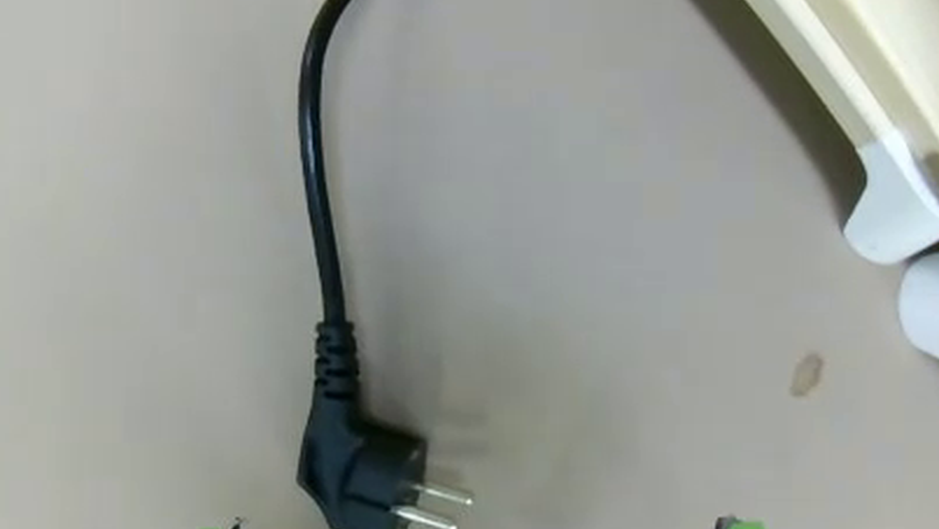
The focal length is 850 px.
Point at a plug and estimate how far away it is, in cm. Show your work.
Pixel: (359, 469)
Edges: (301, 488), (388, 426)
Span in the image = sqrt((388 - 301)^2 + (488 - 426)^2) = 107 px
Physical span ≈ 3.3 cm
Depth = focal length * physical span / span in the image = 850 * 3.3 / 107 = 26.2 cm
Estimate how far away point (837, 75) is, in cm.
22.1
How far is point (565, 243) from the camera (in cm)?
27.0
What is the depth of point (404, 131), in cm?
26.8
